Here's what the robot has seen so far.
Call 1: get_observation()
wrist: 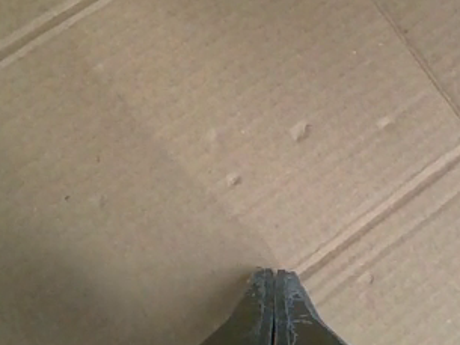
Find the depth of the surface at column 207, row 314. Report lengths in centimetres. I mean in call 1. Close to 14.5 cm.
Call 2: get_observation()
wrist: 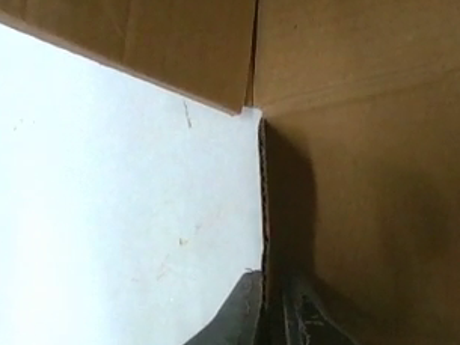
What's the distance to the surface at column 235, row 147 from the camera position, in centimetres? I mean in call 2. 17.4 cm, roughly.
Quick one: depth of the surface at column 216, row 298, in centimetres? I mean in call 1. 14.6 cm from the camera.
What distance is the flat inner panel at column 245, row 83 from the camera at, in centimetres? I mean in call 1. The depth is 15.5 cm.
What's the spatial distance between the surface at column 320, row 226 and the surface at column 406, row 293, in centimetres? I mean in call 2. The distance is about 2.8 cm.
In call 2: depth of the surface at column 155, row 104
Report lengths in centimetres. The surface at column 155, row 104 sits about 20.4 cm away.
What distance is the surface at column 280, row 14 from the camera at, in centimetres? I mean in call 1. About 15.8 cm.
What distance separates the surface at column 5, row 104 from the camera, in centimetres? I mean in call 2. It's about 28.3 cm away.
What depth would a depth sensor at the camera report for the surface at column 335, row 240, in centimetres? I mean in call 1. 14.8 cm.
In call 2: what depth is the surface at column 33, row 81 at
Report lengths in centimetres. I'd say 26.7 cm.
